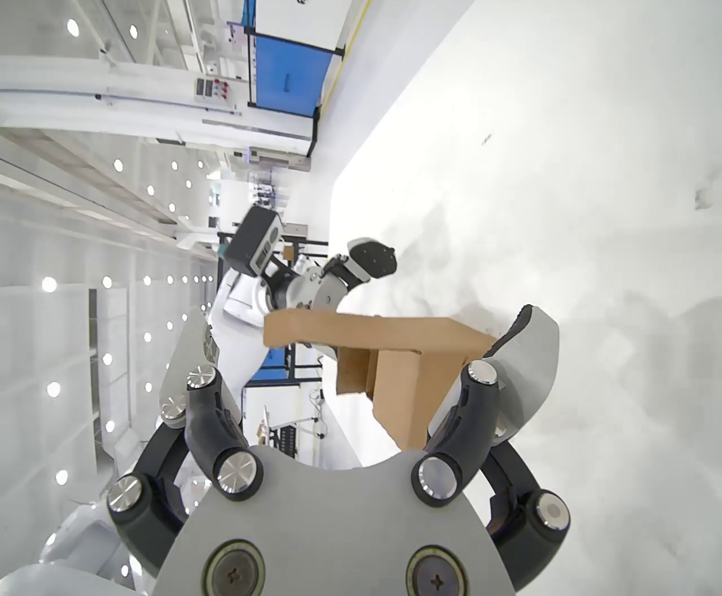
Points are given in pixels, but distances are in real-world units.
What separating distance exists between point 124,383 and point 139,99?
4.281 metres

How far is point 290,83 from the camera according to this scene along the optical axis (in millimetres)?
3330

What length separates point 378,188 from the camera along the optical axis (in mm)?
451

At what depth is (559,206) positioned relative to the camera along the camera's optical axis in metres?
0.162

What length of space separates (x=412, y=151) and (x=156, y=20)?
215.57 inches

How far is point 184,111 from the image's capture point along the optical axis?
3203 mm

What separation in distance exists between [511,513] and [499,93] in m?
0.276

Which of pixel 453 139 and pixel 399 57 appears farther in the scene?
pixel 399 57

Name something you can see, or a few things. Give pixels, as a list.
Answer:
- carton (406,362)

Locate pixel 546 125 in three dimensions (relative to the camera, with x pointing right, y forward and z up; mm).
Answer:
(142, 168, 113)

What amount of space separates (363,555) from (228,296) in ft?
1.322

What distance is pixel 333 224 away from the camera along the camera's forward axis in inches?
30.69

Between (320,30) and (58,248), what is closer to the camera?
(320,30)

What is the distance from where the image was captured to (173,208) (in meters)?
5.148

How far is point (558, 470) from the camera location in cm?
15.6

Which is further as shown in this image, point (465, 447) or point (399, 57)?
point (399, 57)

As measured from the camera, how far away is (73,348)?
3.627m

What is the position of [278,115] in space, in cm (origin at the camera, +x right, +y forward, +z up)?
(-86.6, 373.6, 247.8)
